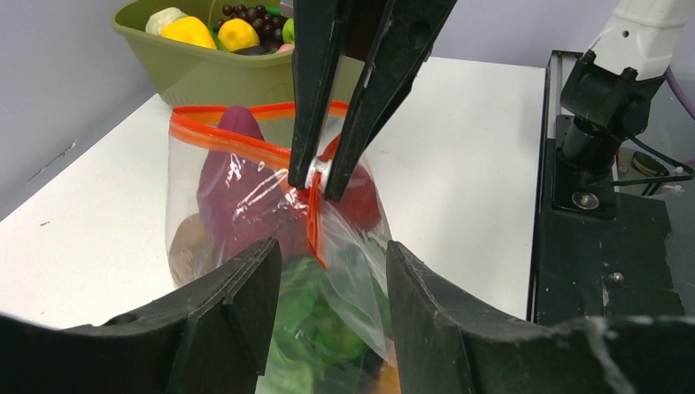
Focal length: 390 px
quick q: pixel (472, 161) farther from cam than pixel (645, 232)?
[A] Yes
[B] No
Answer: [A]
closer to camera: pixel (637, 196) or pixel (378, 72)?
[A] pixel (378, 72)
[B] pixel (637, 196)
Answer: [A]
How much farther into the scene does pixel (133, 121) lie than pixel (503, 234)?
[A] 2.3 inches
[B] 4.6 inches
[C] 17.8 inches
[D] 9.0 inches
Answer: [D]
Could you estimate how far pixel (214, 20) is from the camera?
[A] 14.7 inches
[B] 59.8 inches
[C] 120.7 inches
[D] 29.7 inches
Answer: [D]
